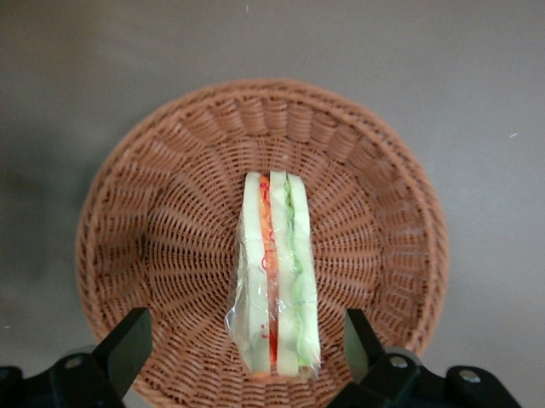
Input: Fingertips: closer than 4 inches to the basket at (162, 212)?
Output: No
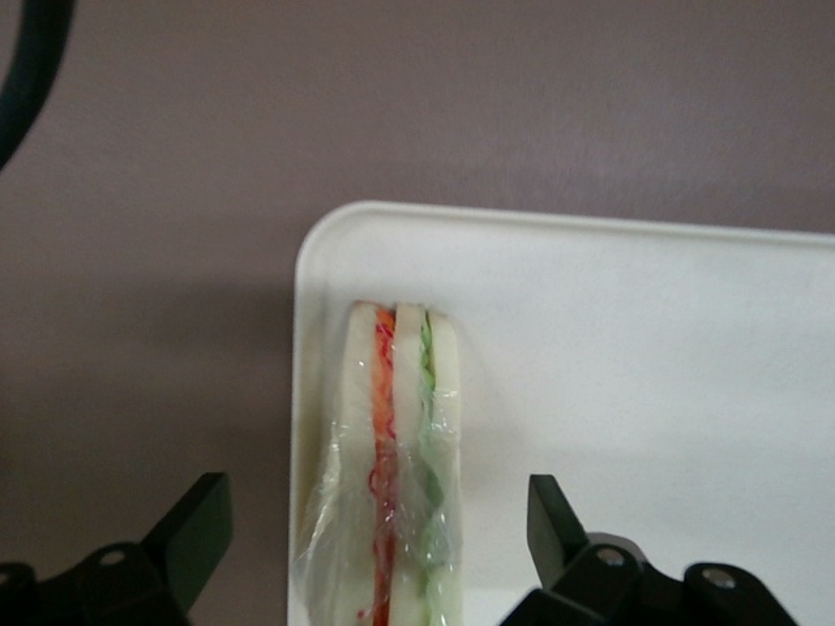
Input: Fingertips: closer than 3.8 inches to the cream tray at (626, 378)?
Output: No
